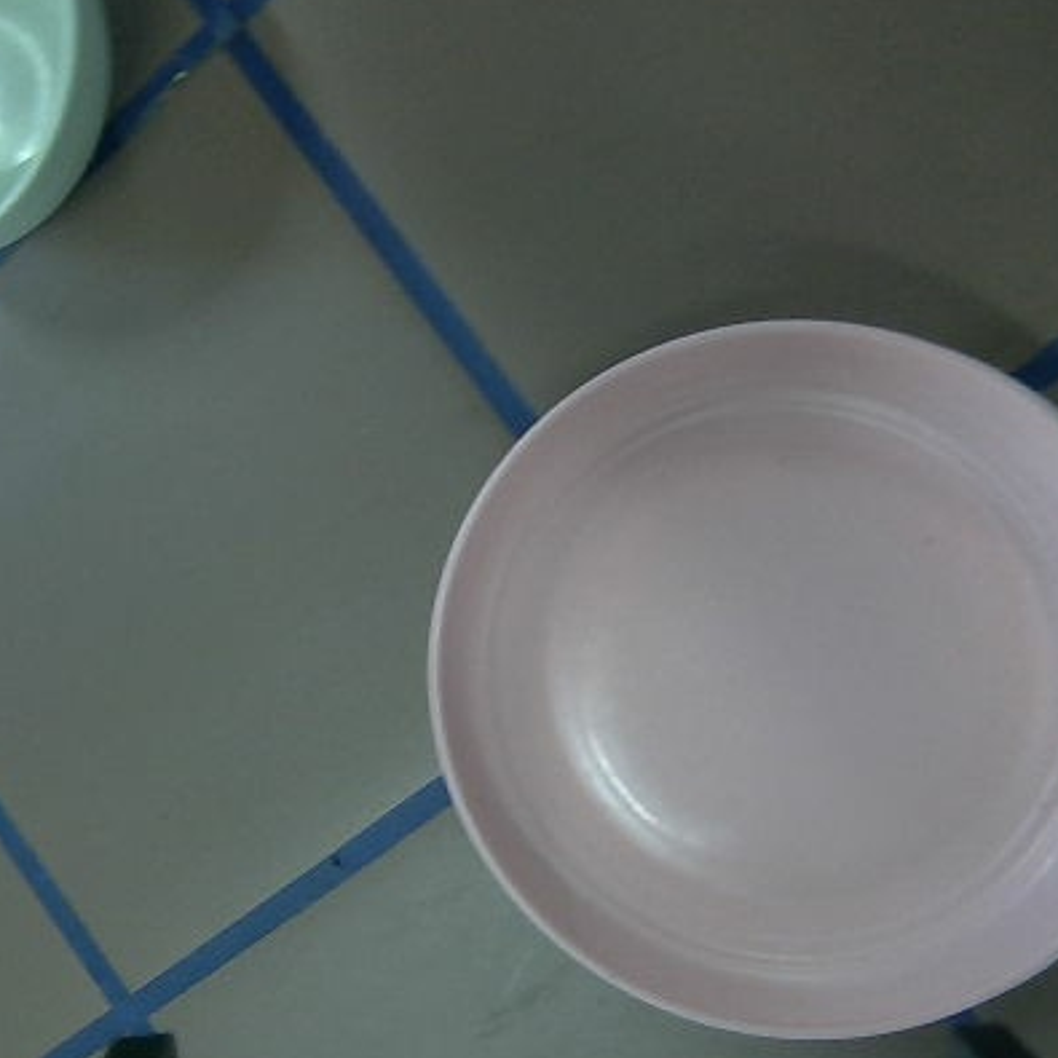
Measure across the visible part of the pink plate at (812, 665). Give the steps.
Actual span ≈ 20.2 cm
Edges: (811, 322), (811, 1035)
Apparent span = 1035 − 322 = 713 px
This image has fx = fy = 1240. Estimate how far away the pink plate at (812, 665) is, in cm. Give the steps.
Depth = focal length × actual span ÷ apparent span = 1240 × 20.2 ÷ 713 = 35.1 cm
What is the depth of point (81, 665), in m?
0.442
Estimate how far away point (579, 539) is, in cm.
37.2
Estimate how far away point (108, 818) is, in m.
0.445
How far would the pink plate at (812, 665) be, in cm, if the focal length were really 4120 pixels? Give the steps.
Depth = focal length × actual span ÷ apparent span = 4120 × 20.2 ÷ 713 = 116.7 cm
